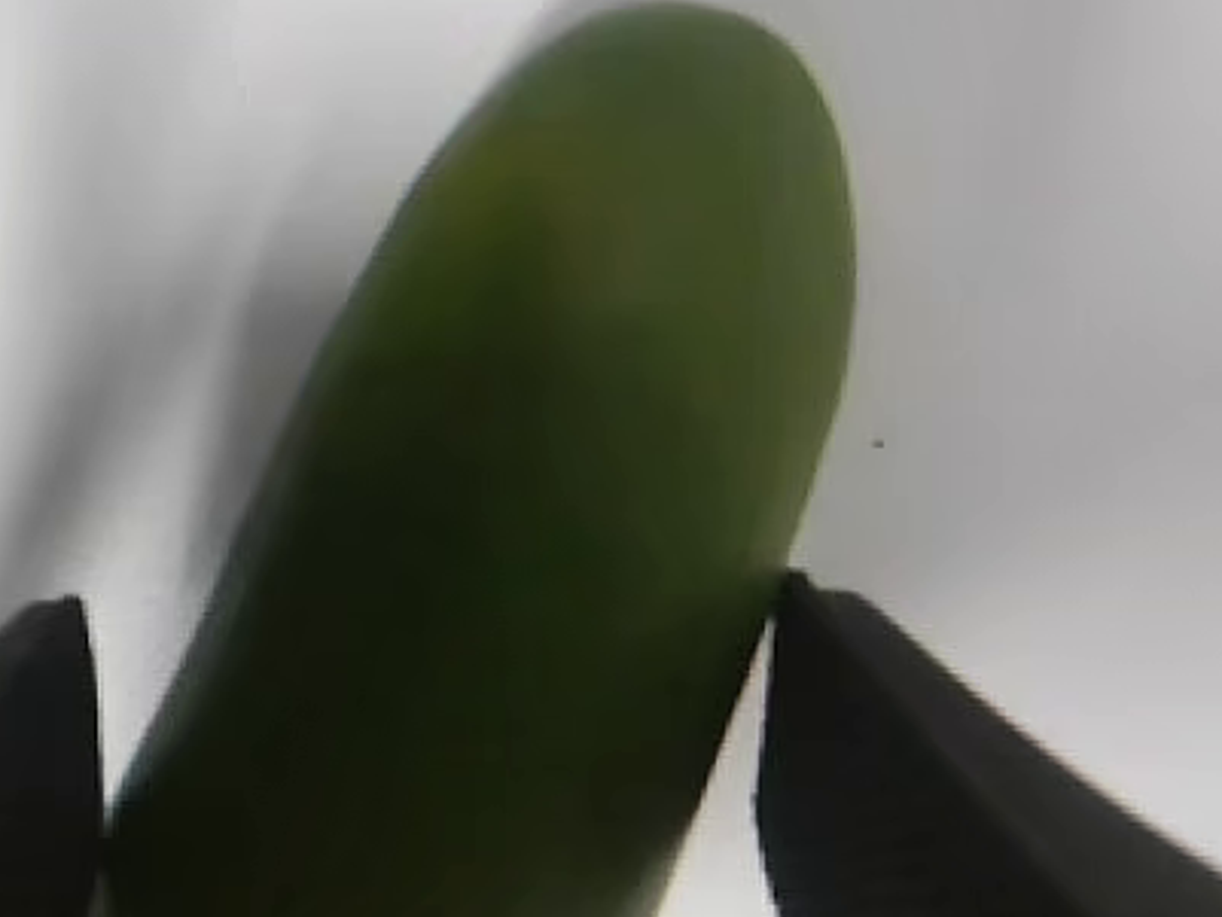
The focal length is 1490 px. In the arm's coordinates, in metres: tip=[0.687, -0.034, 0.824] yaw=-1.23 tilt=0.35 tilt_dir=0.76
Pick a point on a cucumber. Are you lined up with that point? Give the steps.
Cucumber: pixel (415, 784)
Going straight down, the gripper lands at: (437, 705)
Error right in the image ≈ 0.001 m
Error up in the image ≈ 0.001 m
Image right, in the arm's axes = (cos(yaw), sin(yaw)) = (cos(-1.23), sin(-1.23)) = (0.334, -0.942)
Image up, in the arm's axes = (-sin(yaw), cos(yaw)) = (0.942, 0.334)
Move = error right * image right + error up * image up = 0.001 * (0.334, -0.942) + 0.001 * (0.942, 0.334) = (0.001, -0.001) m
Target = tip + move = (0.687, -0.034) + (0.001, -0.001) = (0.688, -0.035) m
Distance to move = sqrt(0.001^2 + (-0.001)^2) = 0.001 m
Lined up (within 0.02 m)? 0.001 < 0.02, so yes
